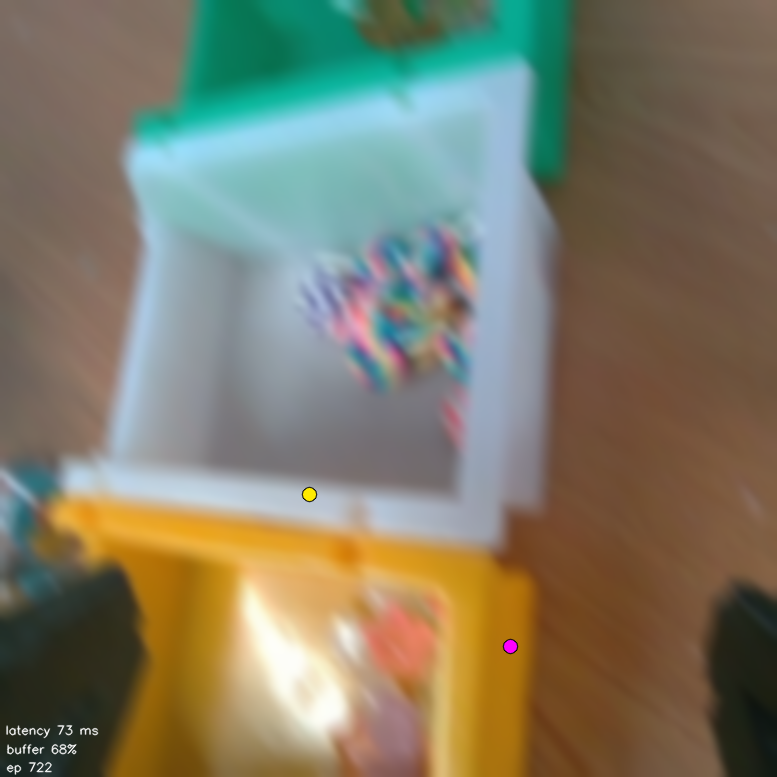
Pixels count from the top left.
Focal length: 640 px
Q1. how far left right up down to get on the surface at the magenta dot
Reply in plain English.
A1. The alignment correction needed for the surface at the magenta dot in the tool frame is 2.3 centimeters right and 7.2 centimeters down.

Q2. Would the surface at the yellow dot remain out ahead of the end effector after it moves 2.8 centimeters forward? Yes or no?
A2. Yes

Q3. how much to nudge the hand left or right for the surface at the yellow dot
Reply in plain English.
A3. The side offset from the fingertips to the surface at the yellow dot works out to 3.0 centimeters left.

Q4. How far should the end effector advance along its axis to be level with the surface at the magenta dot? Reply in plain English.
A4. The forward offset of the surface at the magenta dot from the gripper's fingertips along the tool axis is 5.9 centimeters.

